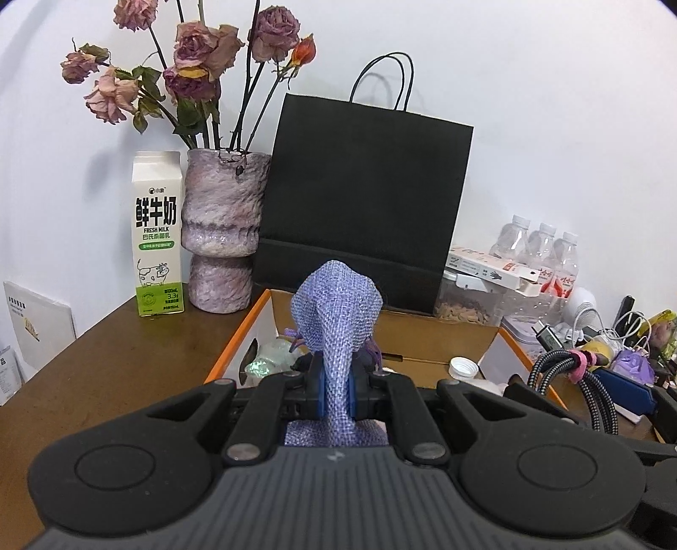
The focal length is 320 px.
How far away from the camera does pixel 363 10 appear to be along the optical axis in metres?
0.38

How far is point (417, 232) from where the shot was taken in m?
0.40

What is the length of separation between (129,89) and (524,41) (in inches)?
24.98

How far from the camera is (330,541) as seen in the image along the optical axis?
36 millimetres

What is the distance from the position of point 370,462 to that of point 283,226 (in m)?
0.38

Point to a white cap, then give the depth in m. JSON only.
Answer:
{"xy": [463, 366], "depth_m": 0.395}

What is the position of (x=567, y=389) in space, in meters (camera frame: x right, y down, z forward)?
(0.366, 0.171, 0.380)

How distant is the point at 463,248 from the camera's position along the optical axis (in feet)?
1.65

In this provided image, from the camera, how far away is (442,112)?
44.2 cm

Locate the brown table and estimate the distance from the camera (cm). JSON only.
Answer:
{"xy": [106, 351], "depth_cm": 30.7}

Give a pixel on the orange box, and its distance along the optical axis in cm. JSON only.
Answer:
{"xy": [237, 343], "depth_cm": 27.4}

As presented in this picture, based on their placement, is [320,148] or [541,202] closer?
[320,148]

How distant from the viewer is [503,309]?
486 mm

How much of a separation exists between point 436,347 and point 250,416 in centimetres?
37.9

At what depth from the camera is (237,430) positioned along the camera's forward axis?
0.215ft

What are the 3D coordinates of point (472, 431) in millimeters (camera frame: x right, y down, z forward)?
(32, 36, 64)

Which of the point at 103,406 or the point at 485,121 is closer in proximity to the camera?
the point at 103,406

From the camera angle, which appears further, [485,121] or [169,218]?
[485,121]

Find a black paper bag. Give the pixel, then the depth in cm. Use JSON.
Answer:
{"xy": [364, 199], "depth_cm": 39.3}

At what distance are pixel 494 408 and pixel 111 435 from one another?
0.10 m

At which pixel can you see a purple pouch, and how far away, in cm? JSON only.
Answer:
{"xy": [337, 313], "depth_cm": 14.4}

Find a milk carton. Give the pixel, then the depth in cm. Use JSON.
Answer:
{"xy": [158, 233], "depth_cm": 37.3}

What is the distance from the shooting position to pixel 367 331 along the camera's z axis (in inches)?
5.96
